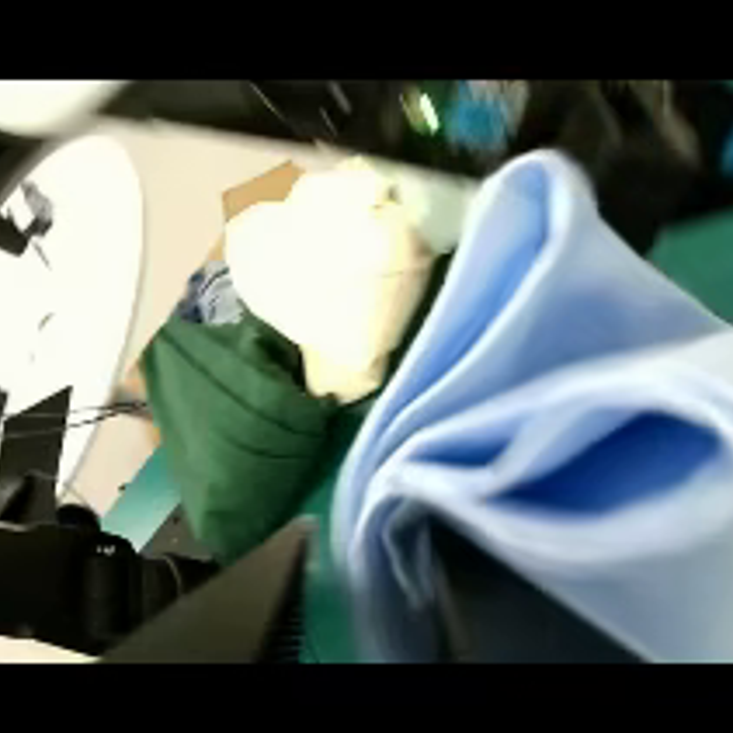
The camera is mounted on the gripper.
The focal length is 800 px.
Prompt: Give the depth of the surface at (491, 585) relative to the camera.
Response: 12.6 cm

Prompt: Estimate the camera's range to the surface at (550, 620).
Response: 11.3 cm

Prompt: For this image, determine the depth of the surface at (456, 581).
Response: 13.2 cm

Prompt: How far is the surface at (484, 623) from where the picture was taken?
Response: 11.6 cm

Prompt: Checking: how far is the surface at (505, 599) from my camera right now?
Response: 12.1 cm

